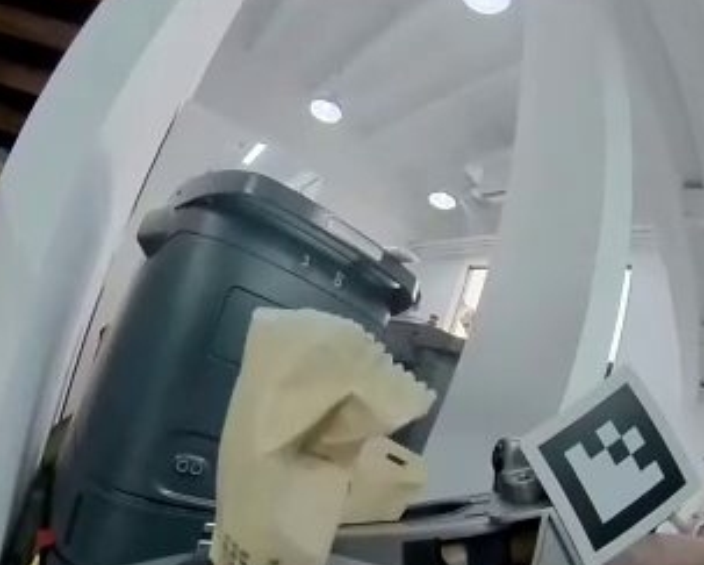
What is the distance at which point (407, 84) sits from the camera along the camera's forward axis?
16.698ft

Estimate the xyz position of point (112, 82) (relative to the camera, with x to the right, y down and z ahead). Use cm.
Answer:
(-27.7, -27.7, 37.2)

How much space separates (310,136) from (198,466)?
5.89 metres

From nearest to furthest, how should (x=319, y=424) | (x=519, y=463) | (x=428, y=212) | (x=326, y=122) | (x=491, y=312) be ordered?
(x=319, y=424) < (x=519, y=463) < (x=491, y=312) < (x=326, y=122) < (x=428, y=212)

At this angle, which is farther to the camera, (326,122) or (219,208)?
(326,122)

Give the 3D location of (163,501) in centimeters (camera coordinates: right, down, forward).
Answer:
(-28.9, 34.7, 43.0)

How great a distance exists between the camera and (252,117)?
205.39 inches

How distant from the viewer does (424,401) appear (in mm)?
83

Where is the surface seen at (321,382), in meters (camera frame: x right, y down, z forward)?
(-0.006, 0.021, 0.072)

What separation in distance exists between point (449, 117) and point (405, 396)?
5941 mm

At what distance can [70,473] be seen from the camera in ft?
1.33

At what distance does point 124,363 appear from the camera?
18.33 inches

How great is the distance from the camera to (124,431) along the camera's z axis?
42.8 centimetres

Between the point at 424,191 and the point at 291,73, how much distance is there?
3036 millimetres

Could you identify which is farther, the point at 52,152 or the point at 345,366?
the point at 52,152

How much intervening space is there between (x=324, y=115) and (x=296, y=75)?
0.72 metres

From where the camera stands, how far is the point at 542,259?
0.73m

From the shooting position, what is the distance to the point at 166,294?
50.2 centimetres

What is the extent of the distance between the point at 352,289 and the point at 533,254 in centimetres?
38.7

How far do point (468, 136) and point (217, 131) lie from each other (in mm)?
3716

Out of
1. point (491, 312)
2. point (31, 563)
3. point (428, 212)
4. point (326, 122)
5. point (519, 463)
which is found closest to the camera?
point (519, 463)

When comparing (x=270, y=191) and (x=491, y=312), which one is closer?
(x=270, y=191)

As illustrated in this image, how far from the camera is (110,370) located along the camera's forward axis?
468 millimetres
